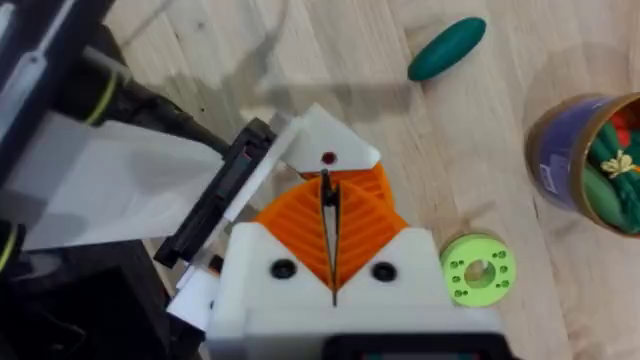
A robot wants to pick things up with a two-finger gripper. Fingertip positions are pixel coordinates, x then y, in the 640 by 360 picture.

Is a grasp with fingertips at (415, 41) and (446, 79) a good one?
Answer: Yes

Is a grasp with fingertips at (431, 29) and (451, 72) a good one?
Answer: Yes

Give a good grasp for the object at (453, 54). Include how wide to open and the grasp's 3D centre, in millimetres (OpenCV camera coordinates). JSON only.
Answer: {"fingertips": [[427, 29], [456, 72]], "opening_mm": 55, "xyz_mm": [126, -132, 390]}

